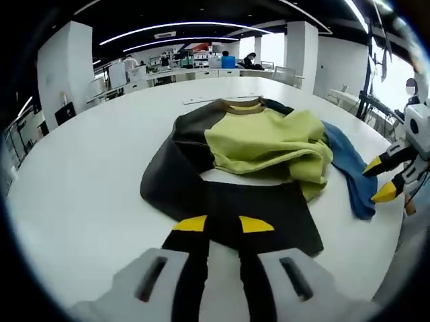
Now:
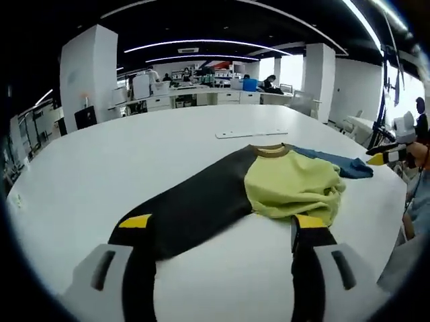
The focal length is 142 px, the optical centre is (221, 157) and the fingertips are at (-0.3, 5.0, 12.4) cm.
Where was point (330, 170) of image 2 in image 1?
[314, 118]
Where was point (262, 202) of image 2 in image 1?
[228, 156]
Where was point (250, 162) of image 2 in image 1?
[218, 118]
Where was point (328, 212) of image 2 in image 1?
[319, 162]
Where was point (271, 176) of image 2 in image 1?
[242, 130]
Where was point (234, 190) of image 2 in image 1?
[194, 146]
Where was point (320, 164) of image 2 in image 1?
[301, 114]
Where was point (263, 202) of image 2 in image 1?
[229, 156]
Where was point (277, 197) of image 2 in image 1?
[247, 149]
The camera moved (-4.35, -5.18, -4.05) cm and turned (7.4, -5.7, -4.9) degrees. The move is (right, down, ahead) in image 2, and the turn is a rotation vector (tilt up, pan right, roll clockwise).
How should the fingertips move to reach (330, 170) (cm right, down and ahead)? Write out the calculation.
In image 1: (314, 118)
Lens distortion: too large to triangulate
Depth by eye ≈ 21.3 cm
Right of the camera ≈ 21.0 cm
Down from the camera ≈ 2.5 cm
Offset = (right, down, depth) − fingertips = (21.0, 2.5, 21.3) − (-0.3, 5.0, 12.4) = (21.3, -2.5, 8.9) cm
If I closed now, would that point be between the fingertips? no
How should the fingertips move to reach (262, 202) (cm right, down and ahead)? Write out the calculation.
In image 1: (228, 156)
Lens distortion: too large to triangulate
Depth by eye ≈ 22.5 cm
Right of the camera ≈ 6.9 cm
Down from the camera ≈ 7.7 cm
Offset = (right, down, depth) − fingertips = (6.9, 7.7, 22.5) − (-0.3, 5.0, 12.4) = (7.2, 2.7, 10.1) cm
If I closed now, would that point be between the fingertips? no
